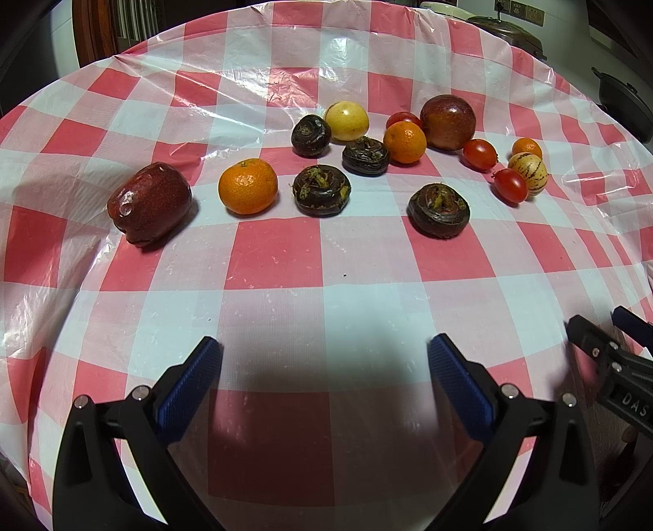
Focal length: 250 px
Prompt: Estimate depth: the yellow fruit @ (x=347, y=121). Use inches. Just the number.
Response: 8.4

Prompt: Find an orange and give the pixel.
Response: (x=247, y=186)

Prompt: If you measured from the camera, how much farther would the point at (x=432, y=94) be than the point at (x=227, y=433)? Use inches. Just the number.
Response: 5.8

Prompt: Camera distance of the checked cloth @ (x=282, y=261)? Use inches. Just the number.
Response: 5.8

